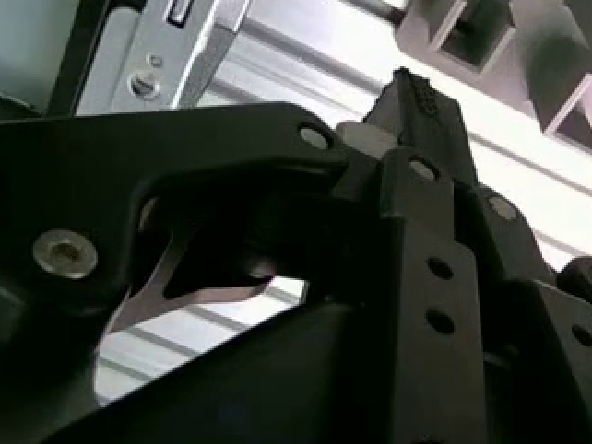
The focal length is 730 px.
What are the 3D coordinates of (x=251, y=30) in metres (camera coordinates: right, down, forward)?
(-0.023, -0.099, 0.375)

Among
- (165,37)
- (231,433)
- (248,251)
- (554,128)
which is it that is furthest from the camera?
(554,128)

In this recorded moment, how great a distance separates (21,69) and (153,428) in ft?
0.60

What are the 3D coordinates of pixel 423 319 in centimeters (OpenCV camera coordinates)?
(1.5, 1.1, 8.5)

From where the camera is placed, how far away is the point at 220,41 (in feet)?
1.16

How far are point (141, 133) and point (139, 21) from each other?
107mm

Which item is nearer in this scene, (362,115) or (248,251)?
(248,251)

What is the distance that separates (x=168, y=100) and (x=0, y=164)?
0.419 ft

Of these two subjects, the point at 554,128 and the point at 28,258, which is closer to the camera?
the point at 28,258

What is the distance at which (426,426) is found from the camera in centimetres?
7.1

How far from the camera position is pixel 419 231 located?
0.333 feet

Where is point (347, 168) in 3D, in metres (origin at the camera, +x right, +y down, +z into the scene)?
(0.009, -0.009, 0.122)

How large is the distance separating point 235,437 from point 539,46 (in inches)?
12.81

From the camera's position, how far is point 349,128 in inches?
5.42

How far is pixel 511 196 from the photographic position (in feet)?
1.35

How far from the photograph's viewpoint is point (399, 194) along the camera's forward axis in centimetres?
11.1

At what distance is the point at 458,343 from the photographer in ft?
0.28

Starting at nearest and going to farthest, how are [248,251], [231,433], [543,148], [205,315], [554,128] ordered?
[231,433] < [248,251] < [554,128] < [543,148] < [205,315]

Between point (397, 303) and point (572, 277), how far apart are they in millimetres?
48

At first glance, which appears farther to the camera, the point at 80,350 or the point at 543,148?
the point at 543,148

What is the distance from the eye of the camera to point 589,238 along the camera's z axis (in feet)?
1.38

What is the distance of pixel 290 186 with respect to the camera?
0.11 m
